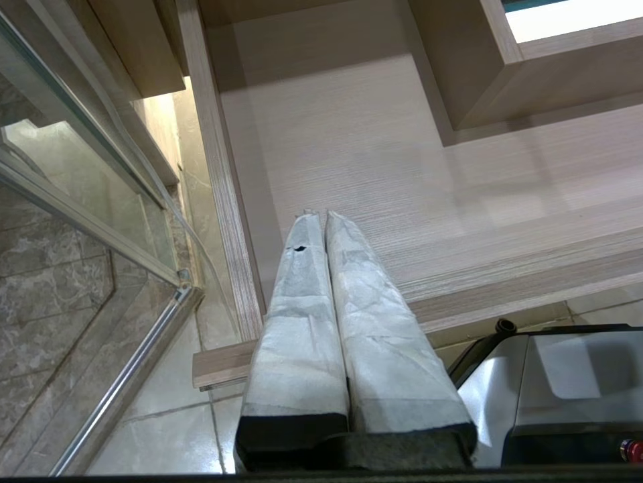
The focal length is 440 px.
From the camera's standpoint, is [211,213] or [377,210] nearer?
[377,210]

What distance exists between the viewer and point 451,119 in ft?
1.630

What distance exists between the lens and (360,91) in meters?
0.502

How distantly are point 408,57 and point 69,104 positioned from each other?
371 millimetres

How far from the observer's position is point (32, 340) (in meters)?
0.608

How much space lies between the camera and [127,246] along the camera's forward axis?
43.4 centimetres

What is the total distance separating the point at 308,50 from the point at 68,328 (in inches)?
20.66

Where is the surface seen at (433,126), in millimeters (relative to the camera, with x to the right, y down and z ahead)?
(124, -128, 498)

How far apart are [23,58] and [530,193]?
487 mm

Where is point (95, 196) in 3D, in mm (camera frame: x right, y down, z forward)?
(-209, -41, 380)

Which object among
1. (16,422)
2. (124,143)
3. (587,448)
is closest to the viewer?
(587,448)

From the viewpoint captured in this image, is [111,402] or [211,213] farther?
[211,213]

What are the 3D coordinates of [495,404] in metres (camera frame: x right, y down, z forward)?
(0.172, 0.163, 0.440)

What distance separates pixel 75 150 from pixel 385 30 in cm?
37.5

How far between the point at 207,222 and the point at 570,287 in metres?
0.559

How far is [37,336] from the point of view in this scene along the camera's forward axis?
24.03 inches

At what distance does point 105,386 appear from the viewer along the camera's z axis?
1.959ft

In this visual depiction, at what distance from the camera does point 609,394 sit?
1.480ft

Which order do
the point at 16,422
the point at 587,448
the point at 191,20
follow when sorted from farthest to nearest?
the point at 16,422
the point at 587,448
the point at 191,20

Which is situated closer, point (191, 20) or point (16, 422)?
point (191, 20)

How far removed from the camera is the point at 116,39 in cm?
44.2

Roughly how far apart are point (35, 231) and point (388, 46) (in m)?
0.602

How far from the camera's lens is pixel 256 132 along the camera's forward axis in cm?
47.8
